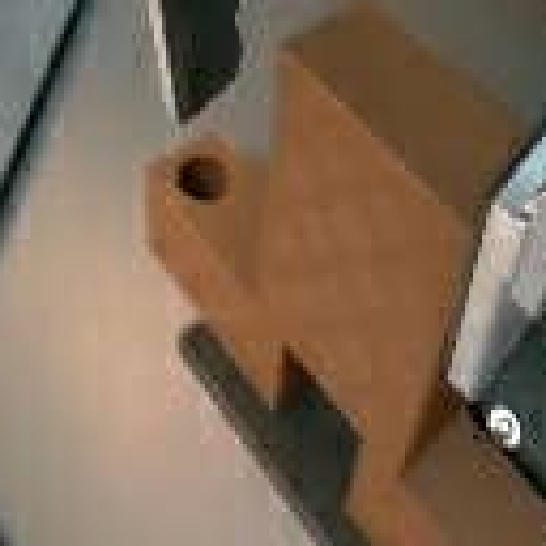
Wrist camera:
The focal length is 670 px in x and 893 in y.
Operator: Point <121, 292> — depth in m?
Robot: 0.305
Operator: what depth is point <78, 313> at
Answer in m.
Robot: 0.317
Operator: Which is the more faraway one, point <488, 168> or point <522, 53>?
Robot: point <522, 53>
Operator: Along the viewing direction, how far away is point <14, 471> in m?
Robot: 0.333
Operator: Point <117, 151> is how far from the camera in m?
Robot: 0.312
Operator: So how far away from us is point <343, 313> in this picture in m?
Robot: 0.172
Operator: If you measured straight from point <343, 313> to point <522, 53> with a ruler, what would you get in m?
Robot: 0.101
Operator: For the log: distance between point <117, 151> and point <14, 471> in m?
Robot: 0.132
